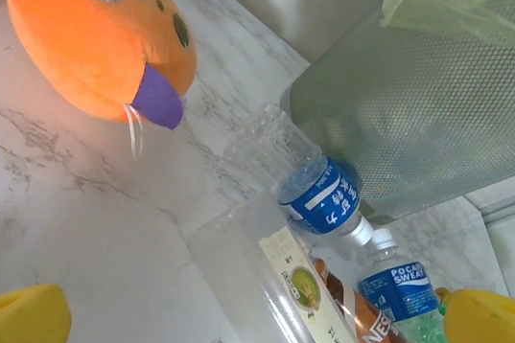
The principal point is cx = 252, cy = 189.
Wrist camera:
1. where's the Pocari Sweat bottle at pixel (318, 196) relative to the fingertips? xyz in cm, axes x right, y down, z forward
5.5, -2.4, 22.7
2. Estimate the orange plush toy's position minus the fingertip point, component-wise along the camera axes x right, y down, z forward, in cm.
-8.0, -11.5, 10.1
